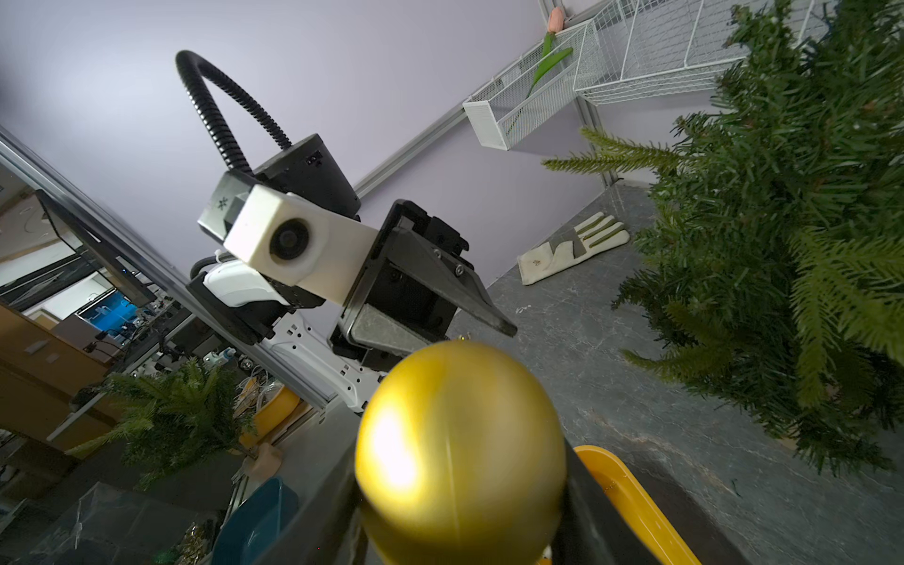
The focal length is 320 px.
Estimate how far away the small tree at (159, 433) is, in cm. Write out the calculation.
Real size ≈ 19.5 cm
Edges: (142, 376), (171, 473)
Size in pixels = √((171 - 142)² + (473 - 376)²) = 101 px
Depth = focal length · real size / size in pixels = 320 · 19.5 / 101 = 61.8 cm
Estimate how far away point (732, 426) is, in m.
0.38
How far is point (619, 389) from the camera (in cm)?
48.0
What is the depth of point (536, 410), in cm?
7.4
